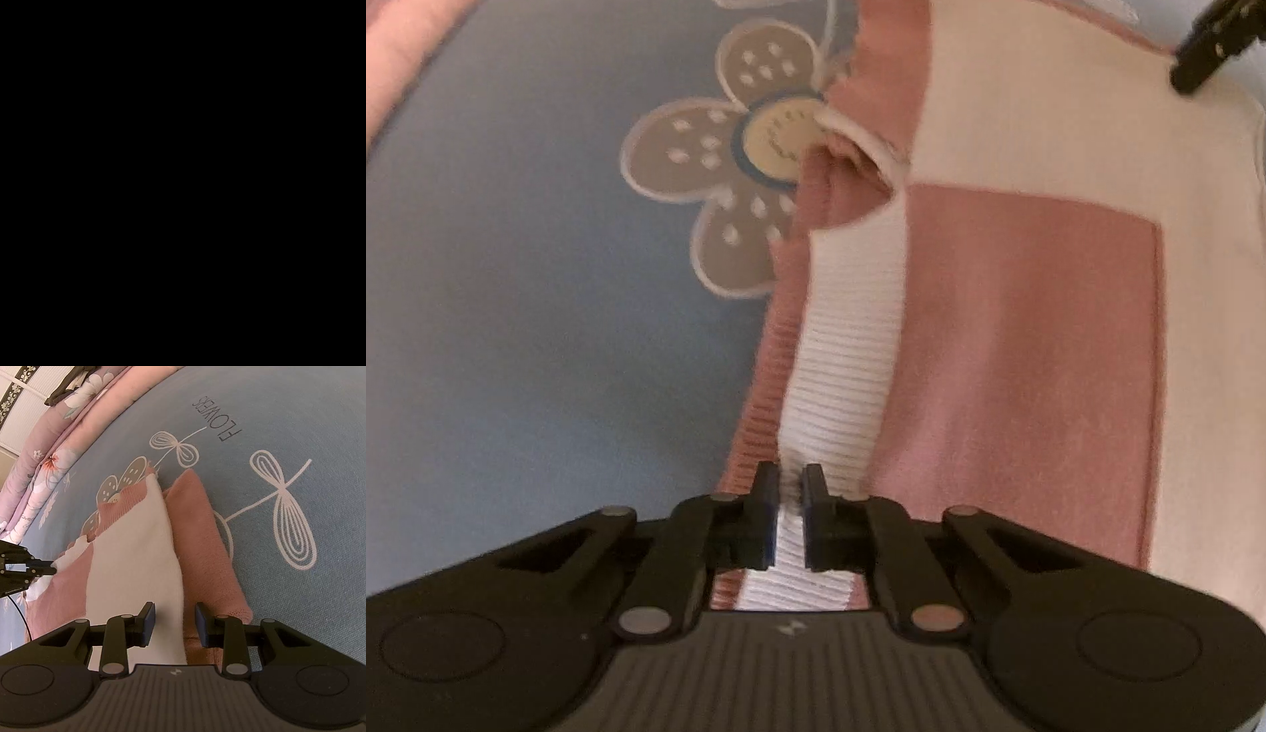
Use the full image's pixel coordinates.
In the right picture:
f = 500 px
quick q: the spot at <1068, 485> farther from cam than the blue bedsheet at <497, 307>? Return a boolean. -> False
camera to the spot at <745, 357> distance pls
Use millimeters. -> 189 mm
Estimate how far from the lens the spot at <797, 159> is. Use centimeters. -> 20.8 cm
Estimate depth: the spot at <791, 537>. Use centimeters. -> 14.4 cm
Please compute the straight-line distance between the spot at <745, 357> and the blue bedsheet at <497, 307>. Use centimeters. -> 13.5 cm
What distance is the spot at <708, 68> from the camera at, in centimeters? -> 22.9 cm
